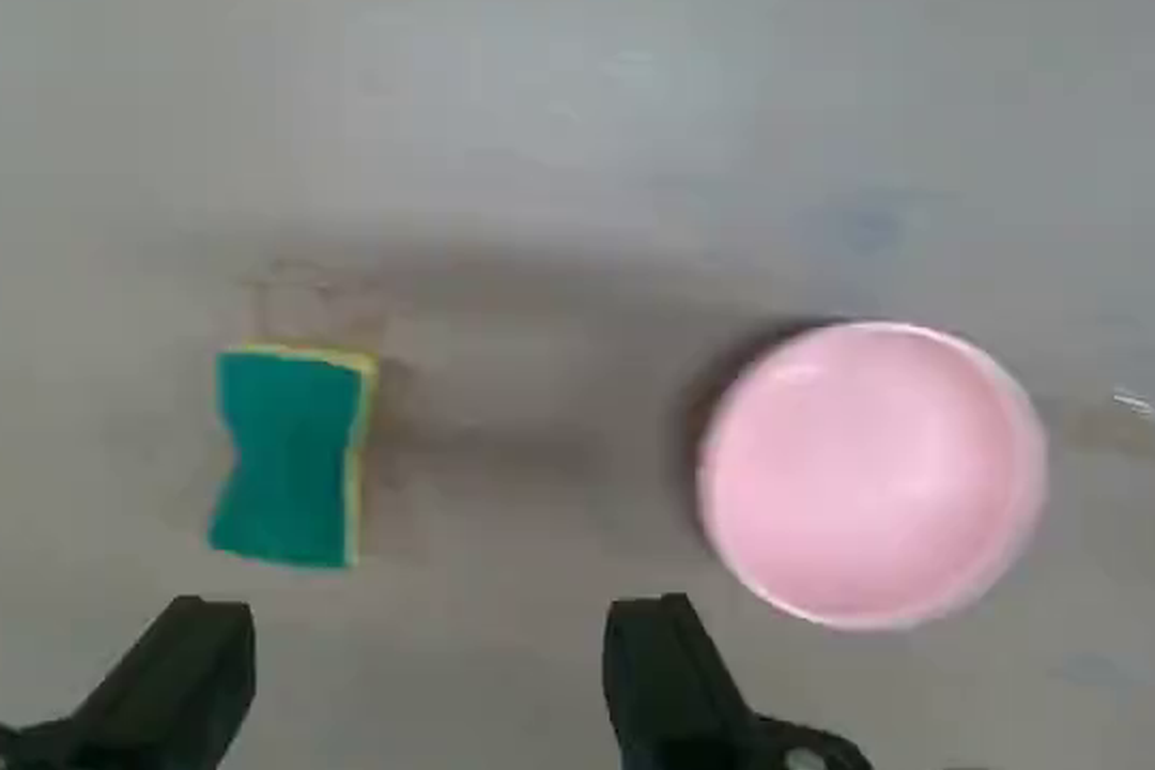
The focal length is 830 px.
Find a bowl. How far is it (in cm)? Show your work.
Pixel: (871, 475)
Opposite edges: (871, 321), (871, 629)
Apparent size = 629 − 321 = 308 px
Actual size ≈ 13.5 cm
Distance = focal length × actual size ÷ apparent size = 830 × 13.5 ÷ 308 = 36.4 cm
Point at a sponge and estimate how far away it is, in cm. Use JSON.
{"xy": [291, 456], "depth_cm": 39.4}
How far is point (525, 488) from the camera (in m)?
0.415
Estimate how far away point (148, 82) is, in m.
0.380
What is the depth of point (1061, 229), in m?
0.372
